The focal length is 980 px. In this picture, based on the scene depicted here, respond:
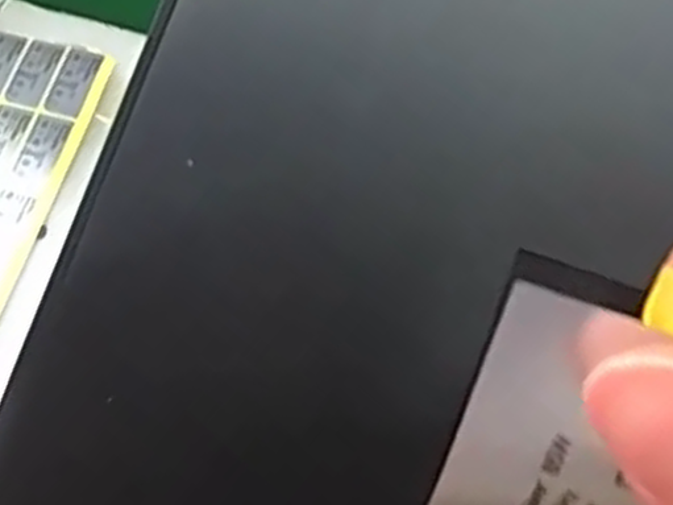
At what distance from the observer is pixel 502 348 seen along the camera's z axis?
10.2 centimetres

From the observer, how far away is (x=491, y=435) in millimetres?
106

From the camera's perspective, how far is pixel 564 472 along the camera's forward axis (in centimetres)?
10.5

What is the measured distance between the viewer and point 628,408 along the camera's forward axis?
0.303 ft

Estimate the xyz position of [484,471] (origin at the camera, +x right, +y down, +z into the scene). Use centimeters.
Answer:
(1.5, 2.3, 10.8)

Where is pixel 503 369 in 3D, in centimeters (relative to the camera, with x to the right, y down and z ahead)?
(1.6, 1.2, 10.3)

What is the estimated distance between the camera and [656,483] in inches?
3.69

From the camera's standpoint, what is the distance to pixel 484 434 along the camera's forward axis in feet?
0.346

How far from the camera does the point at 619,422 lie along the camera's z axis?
9.3cm

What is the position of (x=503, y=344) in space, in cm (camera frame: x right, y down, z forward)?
(1.6, 0.9, 10.2)

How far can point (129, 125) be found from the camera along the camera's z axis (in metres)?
0.137

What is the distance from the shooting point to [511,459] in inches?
4.18

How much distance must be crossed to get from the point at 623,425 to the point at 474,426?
0.66 inches
